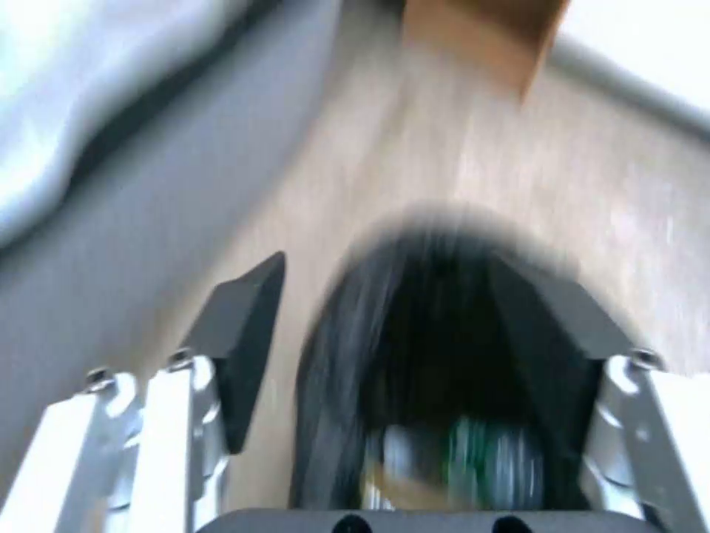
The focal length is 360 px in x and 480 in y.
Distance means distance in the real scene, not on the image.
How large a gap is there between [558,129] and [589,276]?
1.394 feet

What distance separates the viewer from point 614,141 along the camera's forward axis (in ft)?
3.46

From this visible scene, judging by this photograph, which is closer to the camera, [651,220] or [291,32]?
[291,32]

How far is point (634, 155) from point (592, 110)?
163 millimetres

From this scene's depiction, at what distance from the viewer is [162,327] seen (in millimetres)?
486

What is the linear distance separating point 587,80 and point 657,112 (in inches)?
9.20

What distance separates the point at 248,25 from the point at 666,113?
54.11 inches

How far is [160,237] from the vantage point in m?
0.44

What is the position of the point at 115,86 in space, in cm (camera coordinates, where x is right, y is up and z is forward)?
(-17.4, 9.9, 25.9)

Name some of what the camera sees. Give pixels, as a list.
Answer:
- green label (473,451)

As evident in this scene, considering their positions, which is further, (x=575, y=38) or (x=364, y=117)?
(x=575, y=38)

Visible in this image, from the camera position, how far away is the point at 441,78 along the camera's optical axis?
3.245ft

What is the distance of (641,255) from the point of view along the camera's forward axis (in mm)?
807

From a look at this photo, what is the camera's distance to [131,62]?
0.864 feet

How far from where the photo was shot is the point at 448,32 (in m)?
1.03

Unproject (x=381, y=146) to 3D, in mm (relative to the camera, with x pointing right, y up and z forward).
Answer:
(53, 200, 780)

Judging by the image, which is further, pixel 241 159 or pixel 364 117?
pixel 364 117

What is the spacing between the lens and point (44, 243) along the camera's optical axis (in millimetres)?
296
